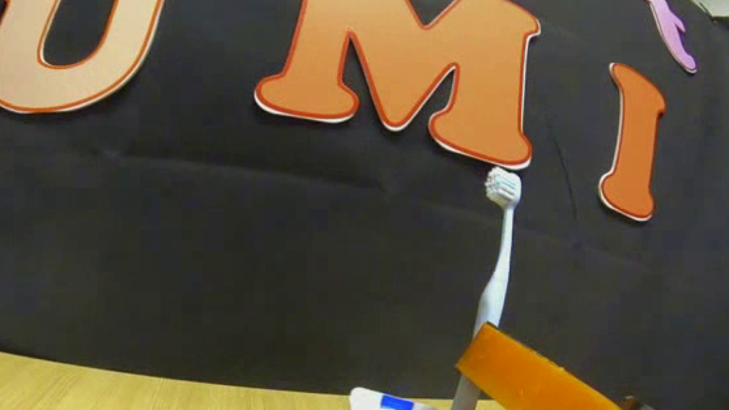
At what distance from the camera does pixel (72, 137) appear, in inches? I'd estimate 15.0 in.
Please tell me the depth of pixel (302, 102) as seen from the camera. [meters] About 0.449 m.
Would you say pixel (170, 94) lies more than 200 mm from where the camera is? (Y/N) Y
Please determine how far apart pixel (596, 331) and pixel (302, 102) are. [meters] Straight line: 0.559 m.
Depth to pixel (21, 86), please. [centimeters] The depth is 35.8 cm.
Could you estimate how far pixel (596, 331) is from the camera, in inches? Roughly 22.4 in.
